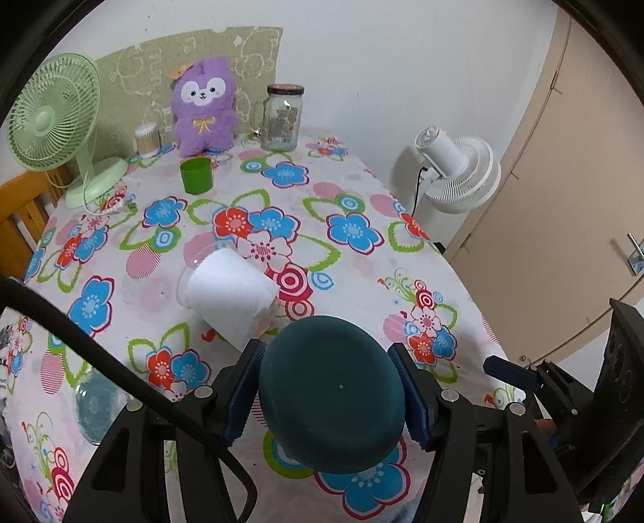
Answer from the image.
The estimated depth of the white cup located at (230, 296) from the camera is 18 centimeters.
Looking through the camera, the purple plush toy located at (204, 111) is about 36 centimeters away.
The dark teal cup located at (331, 392) appears at a camera distance of 8 centimeters.
Ranking the surface at (142, 301) and the small green cup located at (196, 175) by depth, the farther comes out as the small green cup located at (196, 175).
Straight-line distance, the white cup located at (230, 296) to the purple plush toy located at (204, 111): 41 centimeters.
Of the table located at (362, 274) and the surface at (340, 122), the one sitting further away is the surface at (340, 122).
